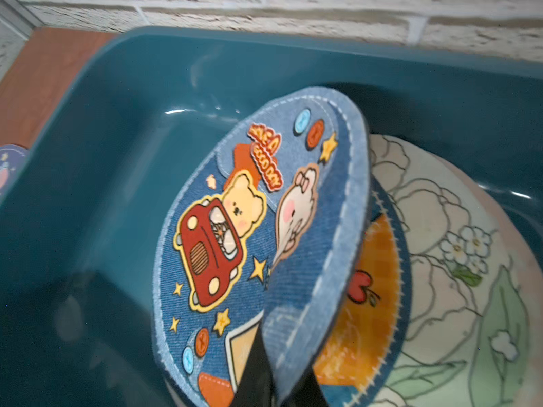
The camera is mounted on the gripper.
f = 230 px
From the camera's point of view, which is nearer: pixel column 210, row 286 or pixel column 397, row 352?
pixel column 397, row 352
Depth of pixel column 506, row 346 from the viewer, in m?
0.112 m
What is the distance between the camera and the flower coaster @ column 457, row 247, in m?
0.128 m
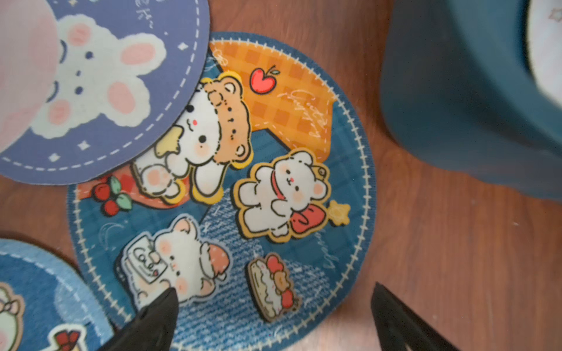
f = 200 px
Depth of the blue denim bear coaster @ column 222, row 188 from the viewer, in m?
0.115 m
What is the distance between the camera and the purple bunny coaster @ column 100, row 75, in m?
0.122 m
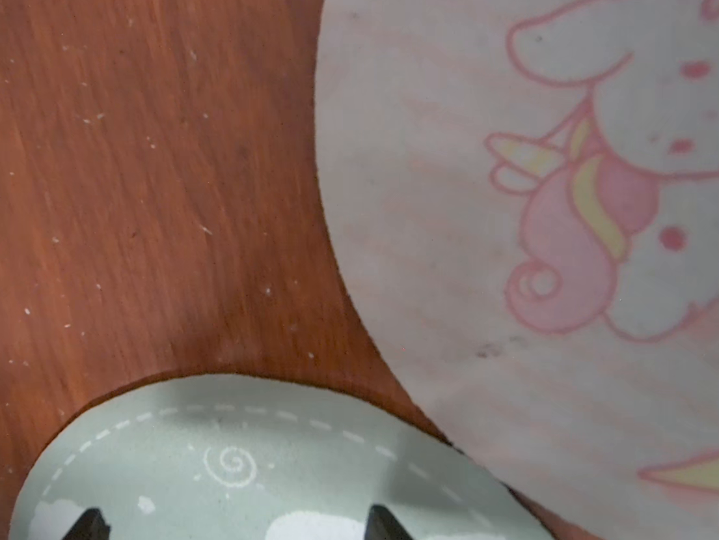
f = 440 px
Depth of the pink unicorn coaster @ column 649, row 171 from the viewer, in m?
0.095 m
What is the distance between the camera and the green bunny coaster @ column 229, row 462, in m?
0.111 m
